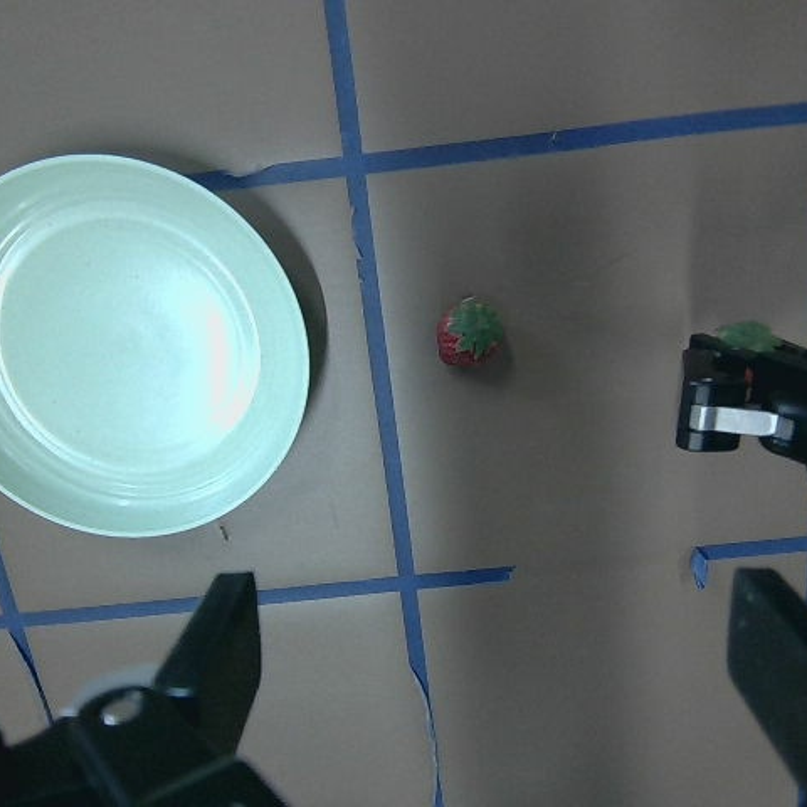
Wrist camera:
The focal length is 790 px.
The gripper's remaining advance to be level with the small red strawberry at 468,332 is 23.4 centimeters.
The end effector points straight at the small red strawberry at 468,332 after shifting 0.1 centimeters to the left and 2.4 centimeters up.
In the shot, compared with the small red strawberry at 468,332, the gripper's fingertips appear lower.
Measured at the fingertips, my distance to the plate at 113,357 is 31.7 centimeters.
